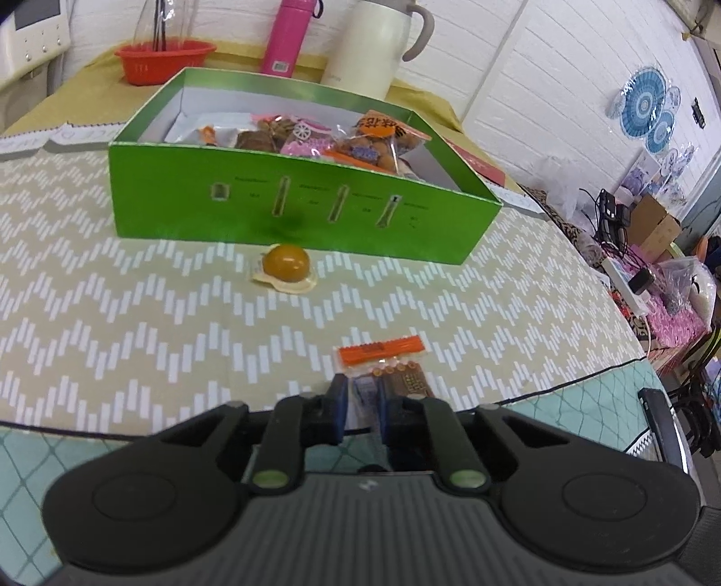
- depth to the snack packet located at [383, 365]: 19cm.
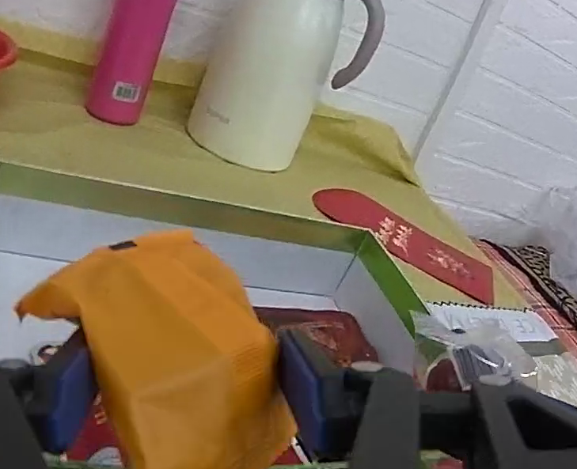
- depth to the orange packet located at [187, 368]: 12cm.
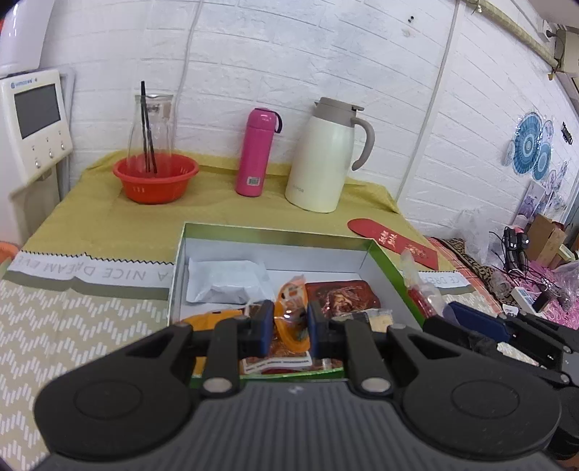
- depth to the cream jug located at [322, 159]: 57cm.
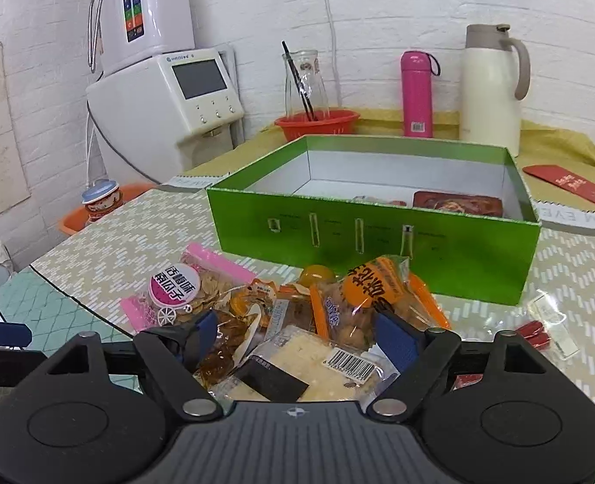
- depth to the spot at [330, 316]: 20cm.
